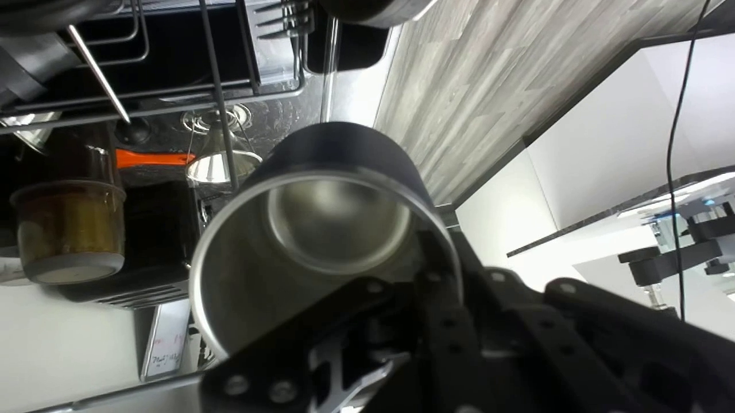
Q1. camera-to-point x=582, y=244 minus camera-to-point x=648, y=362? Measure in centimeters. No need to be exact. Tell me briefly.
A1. That's about 296 cm.

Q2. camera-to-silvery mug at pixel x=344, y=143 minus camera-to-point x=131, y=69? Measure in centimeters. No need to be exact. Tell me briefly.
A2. That's about -15 cm.

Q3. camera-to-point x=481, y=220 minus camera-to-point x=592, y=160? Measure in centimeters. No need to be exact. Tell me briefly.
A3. That's about 158 cm.

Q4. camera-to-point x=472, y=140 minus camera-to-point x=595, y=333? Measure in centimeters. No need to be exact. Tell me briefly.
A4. That's about 323 cm.

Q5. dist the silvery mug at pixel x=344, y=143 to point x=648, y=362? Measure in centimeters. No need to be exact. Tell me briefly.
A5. The distance is about 11 cm.

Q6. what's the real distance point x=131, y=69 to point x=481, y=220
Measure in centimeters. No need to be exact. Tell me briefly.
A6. I'd say 425 cm.

